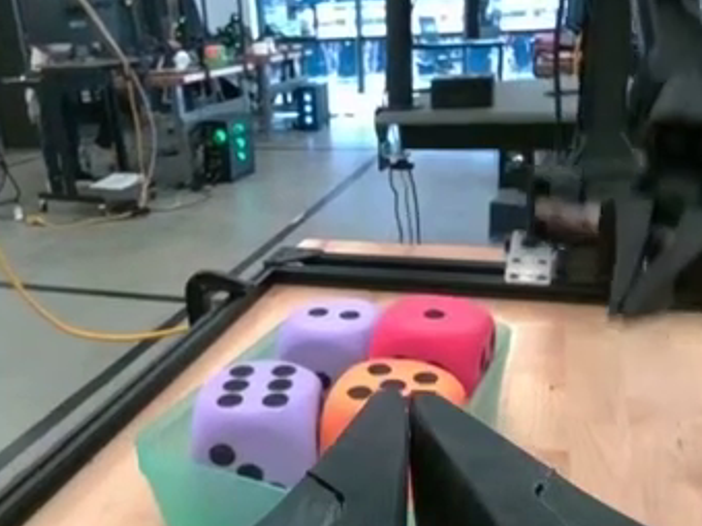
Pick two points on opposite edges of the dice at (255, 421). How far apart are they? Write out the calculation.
Real span ≈ 7.5 cm
Edge pixels: (193, 417), (316, 426)
Apparent span = √((316 - 193)² + (426 - 417)²) = 123 px
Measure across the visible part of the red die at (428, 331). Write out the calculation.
Real span ≈ 8.3 cm
Edge pixels: (383, 313), (492, 357)
Apparent span = √((492 - 383)² + (357 - 313)²) = 118 px
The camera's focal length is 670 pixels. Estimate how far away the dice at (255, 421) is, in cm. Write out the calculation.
Depth = focal length × real span / apparent span = 670 × 7.5 / 123 = 40.9 cm
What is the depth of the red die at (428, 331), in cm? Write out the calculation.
Depth = focal length × real span / apparent span = 670 × 8.3 / 118 = 47.1 cm
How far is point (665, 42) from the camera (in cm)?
48.4
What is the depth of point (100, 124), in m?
4.607
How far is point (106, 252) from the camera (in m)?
3.580
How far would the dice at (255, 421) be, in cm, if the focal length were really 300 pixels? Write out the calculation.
Depth = focal length × real span / apparent span = 300 × 7.5 / 123 = 18.3 cm
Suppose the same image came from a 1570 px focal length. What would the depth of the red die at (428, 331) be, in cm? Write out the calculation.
Depth = focal length × real span / apparent span = 1570 × 8.3 / 118 = 110.4 cm
